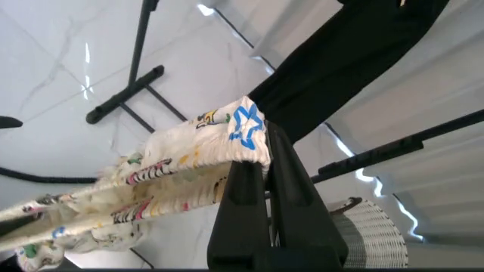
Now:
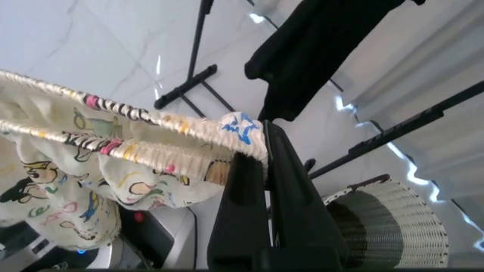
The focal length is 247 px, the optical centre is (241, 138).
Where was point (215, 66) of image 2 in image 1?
[161, 67]
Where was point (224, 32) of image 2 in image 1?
[169, 25]
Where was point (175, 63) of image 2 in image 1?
[110, 64]
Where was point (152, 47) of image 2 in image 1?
[78, 42]
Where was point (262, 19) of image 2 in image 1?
[211, 11]
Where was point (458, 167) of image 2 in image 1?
[399, 165]
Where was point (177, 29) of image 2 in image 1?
[110, 19]
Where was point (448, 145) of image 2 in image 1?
hidden
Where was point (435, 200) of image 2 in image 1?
[379, 194]
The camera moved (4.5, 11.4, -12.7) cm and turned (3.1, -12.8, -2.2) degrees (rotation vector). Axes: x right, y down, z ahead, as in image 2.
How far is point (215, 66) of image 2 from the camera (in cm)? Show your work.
Same point in image 1: (161, 67)
Lens distortion: small
Without the rotation = (161, 67) rotated by (-3.1, 12.8, 2.2) degrees = (222, 82)
Shift in y = 82 − 66 = 16 px
Pixels from centre = 82 − 138 = -56 px
Depth = (focal length × move down − pixels from centre × move ahead) ÷ shift = (247 × 11.4 − (-56) × (-12.7)) ÷ 16 = (2815.8 − 711.2) ÷ 16 = 2104.6 ÷ 16 = 131.5 cm
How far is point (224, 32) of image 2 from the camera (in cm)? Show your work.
Same point in image 1: (169, 25)
Lens distortion: small
Without the rotation = (169, 25) rotated by (-3.1, 12.8, 2.2) degrees = (231, 43)
Shift in y = 43 − 32 = 11 px
Pixels from centre = 43 − 138 = -95 px
Depth = (focal length × move down − pixels from centre × move ahead) ÷ shift = (247 × 11.4 − (-95) × (-12.7)) ÷ 11 = (2815.8 − 1206.5) ÷ 11 = 1609.3 ÷ 11 = 146.3 cm
